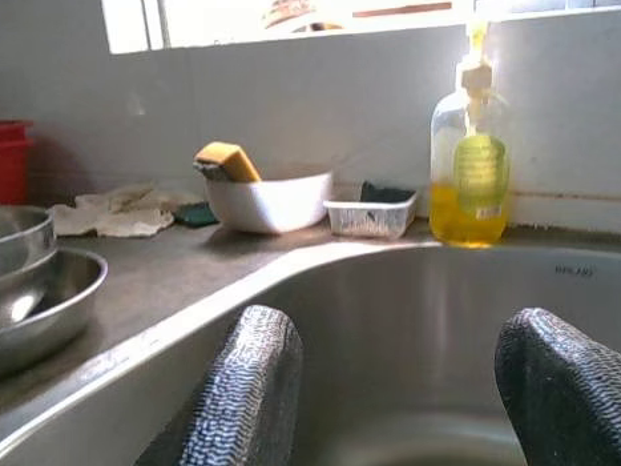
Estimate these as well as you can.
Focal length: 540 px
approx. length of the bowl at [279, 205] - 0.110 m
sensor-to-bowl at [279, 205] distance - 0.497 m
